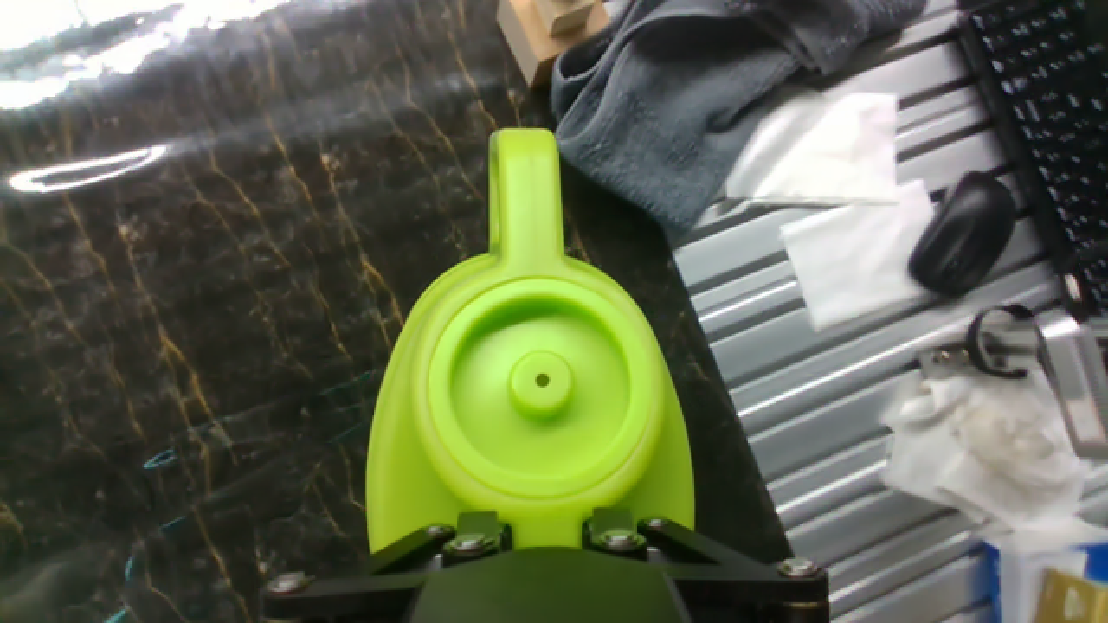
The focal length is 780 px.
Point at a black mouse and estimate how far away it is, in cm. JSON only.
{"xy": [966, 234], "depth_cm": 61.1}
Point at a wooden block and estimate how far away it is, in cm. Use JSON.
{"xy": [537, 49], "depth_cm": 54.0}
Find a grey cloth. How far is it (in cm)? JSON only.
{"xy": [660, 83], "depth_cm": 56.2}
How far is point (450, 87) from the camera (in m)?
0.59
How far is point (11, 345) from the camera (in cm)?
53.6
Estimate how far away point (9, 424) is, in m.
0.53
